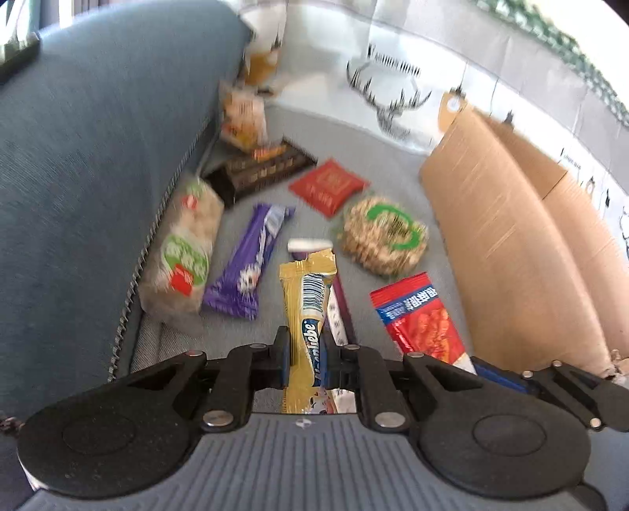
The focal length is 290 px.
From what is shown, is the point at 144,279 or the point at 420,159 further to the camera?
the point at 420,159

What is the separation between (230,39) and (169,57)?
0.17m

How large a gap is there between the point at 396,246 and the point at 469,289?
0.10 meters

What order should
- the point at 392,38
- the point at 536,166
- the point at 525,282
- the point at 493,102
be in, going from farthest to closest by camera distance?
the point at 493,102 > the point at 392,38 > the point at 536,166 > the point at 525,282

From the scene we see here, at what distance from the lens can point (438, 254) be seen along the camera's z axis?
0.30m

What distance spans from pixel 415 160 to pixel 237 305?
35.8 cm

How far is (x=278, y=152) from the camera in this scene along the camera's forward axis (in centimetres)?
30.5

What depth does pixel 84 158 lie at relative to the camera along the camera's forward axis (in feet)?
0.30

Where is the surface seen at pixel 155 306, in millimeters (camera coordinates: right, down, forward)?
(-91, 26, 161)

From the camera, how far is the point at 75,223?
0.296ft

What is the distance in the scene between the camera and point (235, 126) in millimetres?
282

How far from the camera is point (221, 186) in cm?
26.5

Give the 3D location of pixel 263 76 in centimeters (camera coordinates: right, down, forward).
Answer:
(-7.2, -32.8, 43.7)

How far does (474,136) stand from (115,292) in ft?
1.19

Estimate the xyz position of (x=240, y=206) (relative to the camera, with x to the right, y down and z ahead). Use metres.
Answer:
(-0.061, -0.054, 0.268)

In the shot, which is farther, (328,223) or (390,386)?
(328,223)

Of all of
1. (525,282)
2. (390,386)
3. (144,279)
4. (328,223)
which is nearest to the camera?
(390,386)

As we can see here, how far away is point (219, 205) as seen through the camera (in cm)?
24.2

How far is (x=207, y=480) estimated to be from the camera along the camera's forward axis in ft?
0.13

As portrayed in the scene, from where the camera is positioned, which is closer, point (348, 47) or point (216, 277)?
point (216, 277)

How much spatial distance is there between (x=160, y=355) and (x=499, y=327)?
280mm

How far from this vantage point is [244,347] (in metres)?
0.10

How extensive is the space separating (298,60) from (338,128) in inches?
7.55
